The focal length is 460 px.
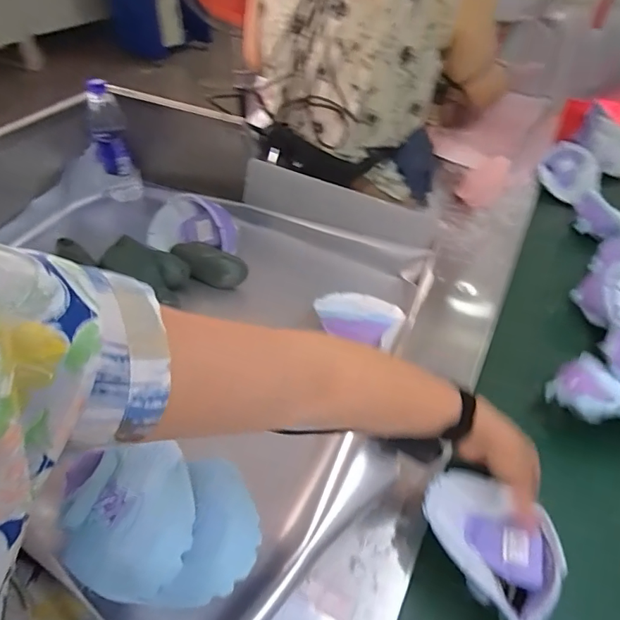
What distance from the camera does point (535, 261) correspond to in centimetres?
97.4

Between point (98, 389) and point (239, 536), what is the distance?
27.5 centimetres

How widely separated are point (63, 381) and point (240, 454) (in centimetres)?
30.1

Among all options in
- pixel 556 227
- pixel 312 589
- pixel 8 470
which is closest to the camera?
pixel 8 470

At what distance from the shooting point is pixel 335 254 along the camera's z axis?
84.0 cm

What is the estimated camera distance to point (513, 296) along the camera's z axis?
92.5 centimetres

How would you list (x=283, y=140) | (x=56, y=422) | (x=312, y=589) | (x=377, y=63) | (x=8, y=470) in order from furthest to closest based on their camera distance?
(x=283, y=140) > (x=377, y=63) > (x=312, y=589) > (x=56, y=422) > (x=8, y=470)

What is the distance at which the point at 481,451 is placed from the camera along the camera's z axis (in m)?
0.491

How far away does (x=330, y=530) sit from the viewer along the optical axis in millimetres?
471

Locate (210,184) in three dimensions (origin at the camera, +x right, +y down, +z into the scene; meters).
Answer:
(-0.221, -0.279, 1.011)

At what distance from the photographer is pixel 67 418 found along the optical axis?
22.1 cm

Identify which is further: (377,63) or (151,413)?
(377,63)

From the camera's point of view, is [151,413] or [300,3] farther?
[300,3]

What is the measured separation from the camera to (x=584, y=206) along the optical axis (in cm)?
102.2

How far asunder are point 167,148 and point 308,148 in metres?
0.303

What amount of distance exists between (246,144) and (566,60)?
119.9 cm

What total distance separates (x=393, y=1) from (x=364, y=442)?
689 mm

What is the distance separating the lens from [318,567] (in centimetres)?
47.9

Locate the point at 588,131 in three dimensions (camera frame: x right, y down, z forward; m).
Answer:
(0.858, -0.550, 1.404)

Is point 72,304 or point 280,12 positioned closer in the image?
point 72,304

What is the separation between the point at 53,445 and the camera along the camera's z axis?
22.5cm

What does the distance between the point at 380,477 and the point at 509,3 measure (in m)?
1.436

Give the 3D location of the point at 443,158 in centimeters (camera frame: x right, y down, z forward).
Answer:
(36.2, -41.0, 123.8)
